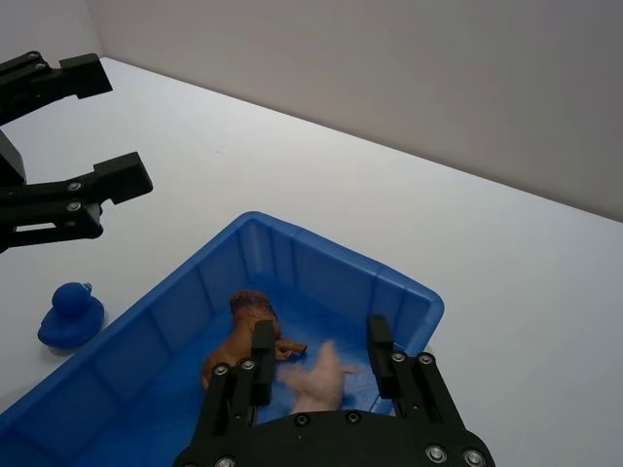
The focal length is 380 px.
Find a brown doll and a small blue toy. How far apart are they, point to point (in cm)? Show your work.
Brown doll: at (244, 336), depth ≈ 28.3 cm
Small blue toy: at (71, 313), depth ≈ 30.6 cm
Difference across the image ≈ 14.4 cm
Depth difference = 30.6 - 28.3 = 2.3 cm
Distance = sqrt(difference across the image^2 + depth difference^2) = sqrt(14.4^2 + 2.3^2) = 14.6 cm
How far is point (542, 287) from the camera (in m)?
0.351
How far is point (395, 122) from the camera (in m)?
0.505
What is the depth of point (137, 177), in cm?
16.0
